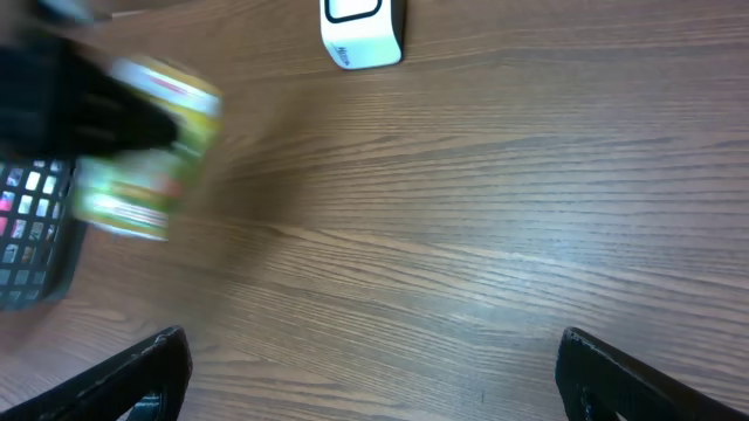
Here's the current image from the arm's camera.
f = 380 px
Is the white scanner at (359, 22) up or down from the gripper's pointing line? up
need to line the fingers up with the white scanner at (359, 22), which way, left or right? left
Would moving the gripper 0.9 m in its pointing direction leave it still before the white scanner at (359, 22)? no
